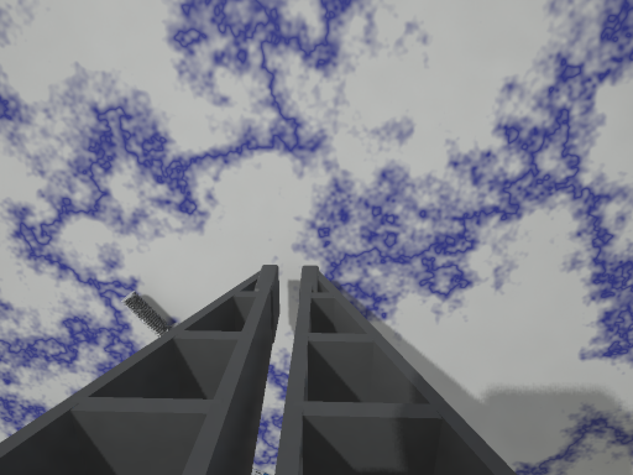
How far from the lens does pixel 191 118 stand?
0.12 m

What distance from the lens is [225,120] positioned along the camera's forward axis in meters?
0.12

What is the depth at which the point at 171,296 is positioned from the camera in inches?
5.87

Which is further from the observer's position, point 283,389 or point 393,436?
point 283,389

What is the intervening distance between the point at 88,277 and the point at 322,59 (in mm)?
113

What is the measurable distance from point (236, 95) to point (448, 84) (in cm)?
6.4

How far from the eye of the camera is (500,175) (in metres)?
0.13

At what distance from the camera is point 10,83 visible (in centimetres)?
12.2

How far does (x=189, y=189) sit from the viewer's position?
0.13m

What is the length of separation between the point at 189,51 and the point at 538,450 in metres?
0.21

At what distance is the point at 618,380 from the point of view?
158mm

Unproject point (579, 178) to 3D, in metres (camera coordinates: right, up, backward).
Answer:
(0.084, 0.019, -0.128)

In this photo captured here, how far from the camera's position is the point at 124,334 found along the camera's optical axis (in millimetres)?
156

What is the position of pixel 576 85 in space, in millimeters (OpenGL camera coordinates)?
(77, 45, -118)

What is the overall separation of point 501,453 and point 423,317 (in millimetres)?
81

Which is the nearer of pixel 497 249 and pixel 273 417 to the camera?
pixel 497 249

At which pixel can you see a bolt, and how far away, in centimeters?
(147,314), 14.4 centimeters

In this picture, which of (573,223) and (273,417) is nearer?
(573,223)
